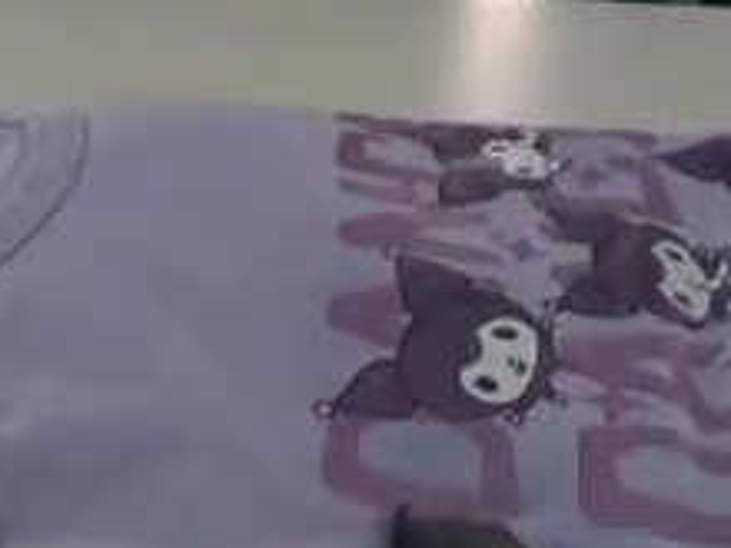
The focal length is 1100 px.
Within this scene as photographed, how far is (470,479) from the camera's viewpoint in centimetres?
24.0

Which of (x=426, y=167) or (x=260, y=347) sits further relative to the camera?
(x=426, y=167)

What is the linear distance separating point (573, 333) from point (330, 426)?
6.2 centimetres

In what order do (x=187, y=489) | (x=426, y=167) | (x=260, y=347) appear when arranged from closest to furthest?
(x=187, y=489), (x=260, y=347), (x=426, y=167)

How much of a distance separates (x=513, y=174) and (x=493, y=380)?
90mm

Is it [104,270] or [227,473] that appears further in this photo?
[104,270]

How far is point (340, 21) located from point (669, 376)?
269mm

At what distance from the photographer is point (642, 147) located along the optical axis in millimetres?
344

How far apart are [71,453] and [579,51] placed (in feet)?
0.991

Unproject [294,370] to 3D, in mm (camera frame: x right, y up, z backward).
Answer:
(-18, -23, -258)

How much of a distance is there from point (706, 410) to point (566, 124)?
6.79 inches

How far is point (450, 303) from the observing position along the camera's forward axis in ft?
0.892

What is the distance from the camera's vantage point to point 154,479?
232 millimetres

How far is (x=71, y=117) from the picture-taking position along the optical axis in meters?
0.335

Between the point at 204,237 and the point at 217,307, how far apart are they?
0.027 meters

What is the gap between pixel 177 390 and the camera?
249 mm

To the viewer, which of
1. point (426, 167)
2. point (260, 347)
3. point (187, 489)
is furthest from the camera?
point (426, 167)

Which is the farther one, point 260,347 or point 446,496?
point 260,347

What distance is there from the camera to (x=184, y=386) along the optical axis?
0.822 feet

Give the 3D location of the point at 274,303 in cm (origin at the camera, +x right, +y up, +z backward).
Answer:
(-2.3, -0.7, -27.2)

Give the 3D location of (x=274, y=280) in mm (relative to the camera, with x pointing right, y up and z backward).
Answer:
(-24, -2, -278)

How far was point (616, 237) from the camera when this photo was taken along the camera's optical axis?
1.000 ft

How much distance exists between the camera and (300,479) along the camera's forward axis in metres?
0.238
